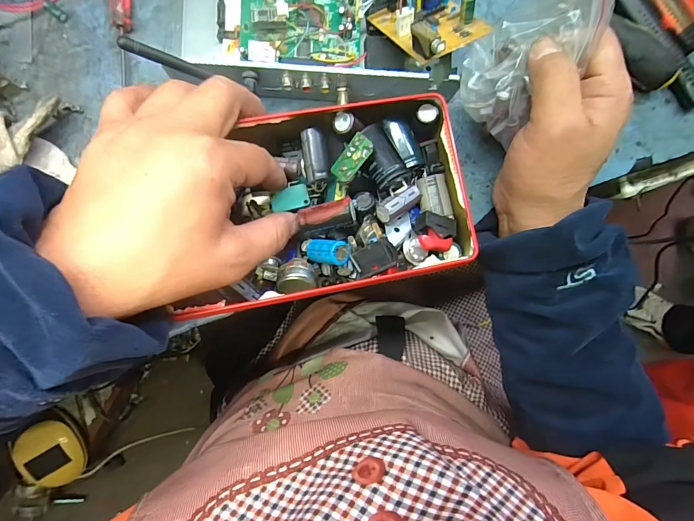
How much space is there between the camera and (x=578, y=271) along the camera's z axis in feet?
0.891

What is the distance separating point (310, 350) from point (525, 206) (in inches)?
10.60

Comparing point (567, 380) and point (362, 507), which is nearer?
point (362, 507)

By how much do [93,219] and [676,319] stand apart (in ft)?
4.912

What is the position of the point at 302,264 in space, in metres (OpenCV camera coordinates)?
(-0.030, 0.003, 0.249)

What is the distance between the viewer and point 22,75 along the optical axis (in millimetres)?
288

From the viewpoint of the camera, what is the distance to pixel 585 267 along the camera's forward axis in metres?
0.270

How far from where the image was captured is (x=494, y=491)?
203 mm

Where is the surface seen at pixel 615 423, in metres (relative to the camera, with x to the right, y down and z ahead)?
(0.205, 0.124, 0.285)

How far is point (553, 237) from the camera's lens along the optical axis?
0.829ft

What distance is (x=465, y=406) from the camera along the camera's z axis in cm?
36.0

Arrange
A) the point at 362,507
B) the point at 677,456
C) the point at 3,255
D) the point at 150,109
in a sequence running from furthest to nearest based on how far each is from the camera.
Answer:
the point at 677,456, the point at 150,109, the point at 362,507, the point at 3,255

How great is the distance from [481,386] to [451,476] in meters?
0.267

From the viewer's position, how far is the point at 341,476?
0.191 m

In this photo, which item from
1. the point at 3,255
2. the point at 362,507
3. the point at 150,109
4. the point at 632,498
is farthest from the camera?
the point at 632,498

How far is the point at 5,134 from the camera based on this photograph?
0.255 m

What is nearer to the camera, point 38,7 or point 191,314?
point 191,314

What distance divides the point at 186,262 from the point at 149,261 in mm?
16

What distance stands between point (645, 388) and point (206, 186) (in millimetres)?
347

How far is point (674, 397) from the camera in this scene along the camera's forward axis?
3.369 feet

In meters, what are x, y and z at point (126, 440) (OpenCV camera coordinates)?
(-0.598, 0.487, 1.018)

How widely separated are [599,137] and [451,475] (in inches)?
8.61

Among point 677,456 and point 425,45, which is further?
point 677,456
